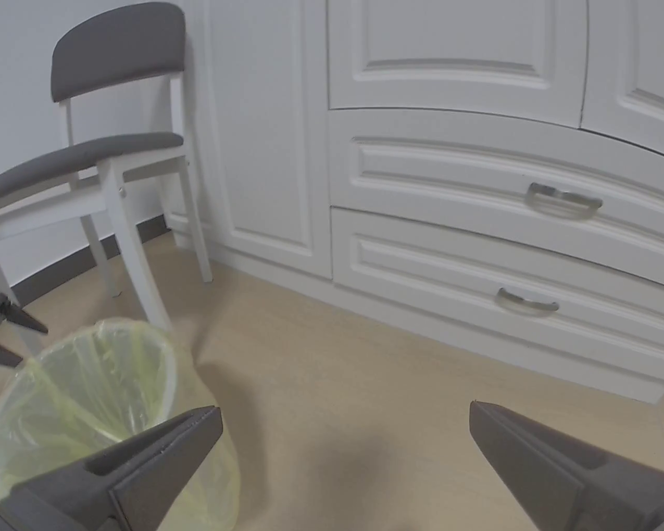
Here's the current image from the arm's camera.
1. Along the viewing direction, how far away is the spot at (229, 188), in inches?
27.2
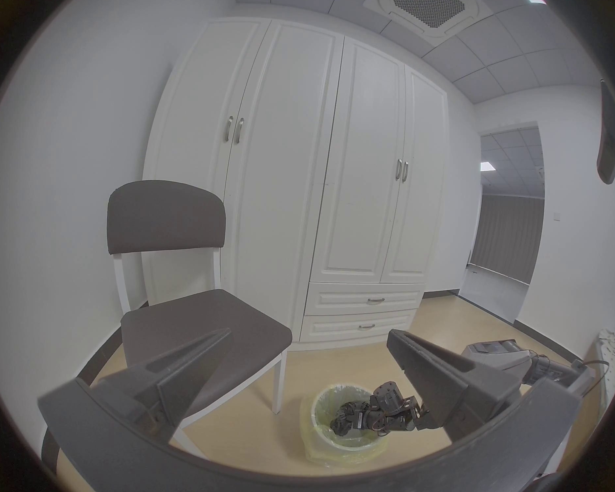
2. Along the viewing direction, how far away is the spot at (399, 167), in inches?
29.7
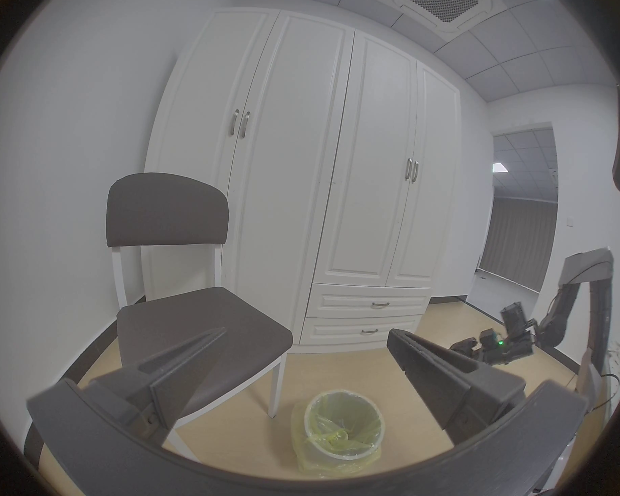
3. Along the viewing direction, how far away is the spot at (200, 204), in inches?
19.2
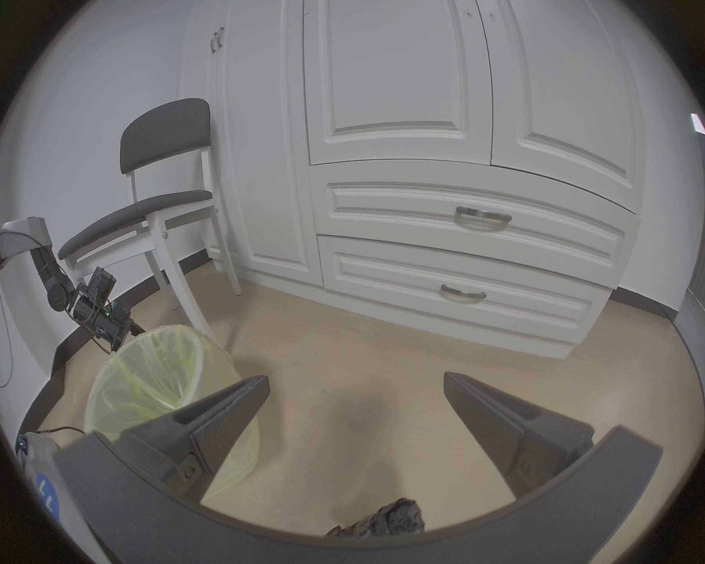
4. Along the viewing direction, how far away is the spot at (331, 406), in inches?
14.3
